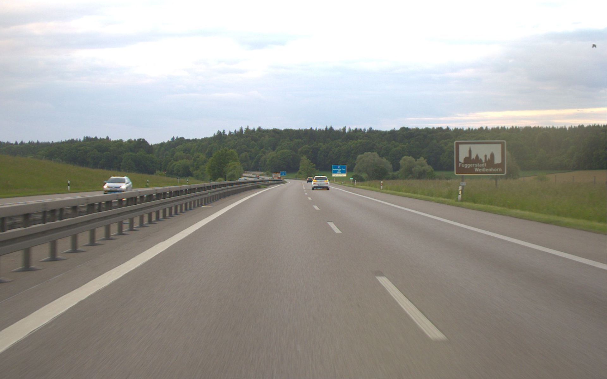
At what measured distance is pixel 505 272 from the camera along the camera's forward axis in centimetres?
1698

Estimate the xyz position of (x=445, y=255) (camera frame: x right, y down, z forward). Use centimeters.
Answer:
(270, 129, 2022)

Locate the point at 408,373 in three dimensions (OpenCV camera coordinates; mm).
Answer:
(817, 1418, 8224)

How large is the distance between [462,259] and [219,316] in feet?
28.6

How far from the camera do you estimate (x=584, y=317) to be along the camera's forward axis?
38.5 ft

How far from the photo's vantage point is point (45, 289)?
46.7 feet

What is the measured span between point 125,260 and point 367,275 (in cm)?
455

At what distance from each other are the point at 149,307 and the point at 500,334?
407cm

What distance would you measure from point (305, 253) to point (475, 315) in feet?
29.6

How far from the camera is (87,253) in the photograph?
68.5 feet

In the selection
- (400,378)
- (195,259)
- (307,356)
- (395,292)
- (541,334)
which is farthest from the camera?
(195,259)

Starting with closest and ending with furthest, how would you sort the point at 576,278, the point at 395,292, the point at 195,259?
1. the point at 395,292
2. the point at 576,278
3. the point at 195,259

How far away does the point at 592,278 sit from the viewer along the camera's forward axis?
16089mm

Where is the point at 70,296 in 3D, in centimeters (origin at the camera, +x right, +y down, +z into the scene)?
(-282, 134, 1318)

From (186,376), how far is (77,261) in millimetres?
11114

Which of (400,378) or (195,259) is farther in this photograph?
(195,259)

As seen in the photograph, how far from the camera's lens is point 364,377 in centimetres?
818

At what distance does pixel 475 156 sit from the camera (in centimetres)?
6366

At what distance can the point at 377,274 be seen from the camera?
1645cm

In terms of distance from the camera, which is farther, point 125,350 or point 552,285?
point 552,285

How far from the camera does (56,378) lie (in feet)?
26.3

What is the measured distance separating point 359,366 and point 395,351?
2.62ft

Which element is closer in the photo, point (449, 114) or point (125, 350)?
point (125, 350)
